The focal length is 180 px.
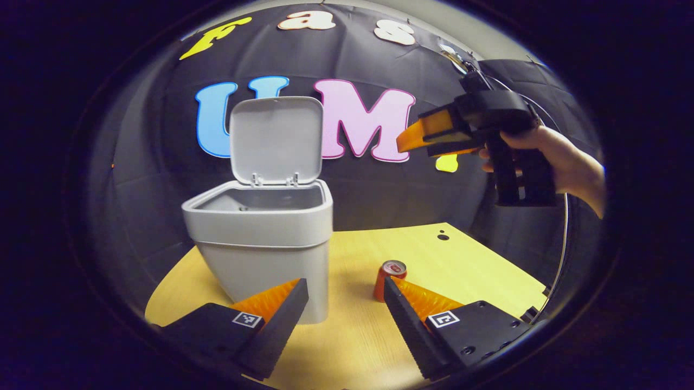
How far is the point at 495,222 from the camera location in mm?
703

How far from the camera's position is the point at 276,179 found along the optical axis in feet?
1.121

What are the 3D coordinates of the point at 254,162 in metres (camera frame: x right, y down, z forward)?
(-0.192, -0.088, 0.314)

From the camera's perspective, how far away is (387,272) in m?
0.318

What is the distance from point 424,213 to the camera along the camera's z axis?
2.491ft

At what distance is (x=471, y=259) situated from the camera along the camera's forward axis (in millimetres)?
507

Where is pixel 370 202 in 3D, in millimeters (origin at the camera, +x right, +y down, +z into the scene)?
(88, 8, 660)

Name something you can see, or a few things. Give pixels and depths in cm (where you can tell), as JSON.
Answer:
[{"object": "desk", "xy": [466, 260], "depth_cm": 50.4}, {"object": "booth wall", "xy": [390, 189], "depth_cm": 65.0}, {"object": "garbage bin", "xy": [265, 244], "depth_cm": 17.1}, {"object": "pop can", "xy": [380, 283]}]

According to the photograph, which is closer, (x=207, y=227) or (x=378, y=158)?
(x=207, y=227)

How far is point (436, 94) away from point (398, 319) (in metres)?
0.760

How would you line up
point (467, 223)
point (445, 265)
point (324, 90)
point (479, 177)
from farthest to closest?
point (467, 223)
point (479, 177)
point (445, 265)
point (324, 90)

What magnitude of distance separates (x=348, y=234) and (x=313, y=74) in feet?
2.219

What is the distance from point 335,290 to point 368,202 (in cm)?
38.7

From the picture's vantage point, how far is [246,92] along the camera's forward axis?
1.213ft

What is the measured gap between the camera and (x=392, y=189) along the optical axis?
25.66 inches

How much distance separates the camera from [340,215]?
2.169 ft

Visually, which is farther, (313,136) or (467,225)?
(467,225)

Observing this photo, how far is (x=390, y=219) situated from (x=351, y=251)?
25.8cm
